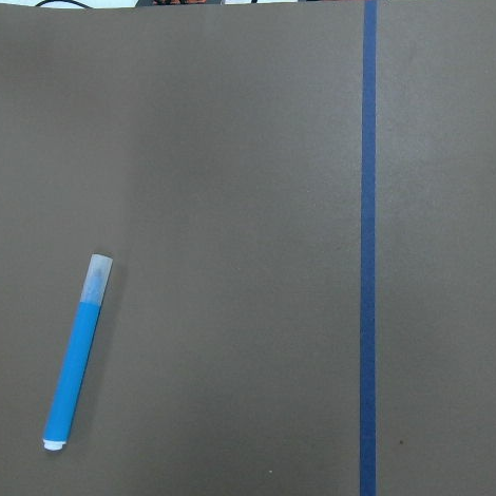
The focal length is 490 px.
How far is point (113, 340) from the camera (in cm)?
34.6
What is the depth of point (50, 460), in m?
0.327
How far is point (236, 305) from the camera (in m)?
0.345
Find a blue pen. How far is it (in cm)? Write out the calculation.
Pixel: (64, 400)
Endpoints: (52, 449), (103, 256)
Size in pixels = sqrt((103 - 52)^2 + (449 - 256)^2) = 200 px
Real size: about 13.3 cm
Depth = focal length * real size / size in pixels = 490 * 13.3 / 200 = 32.6 cm
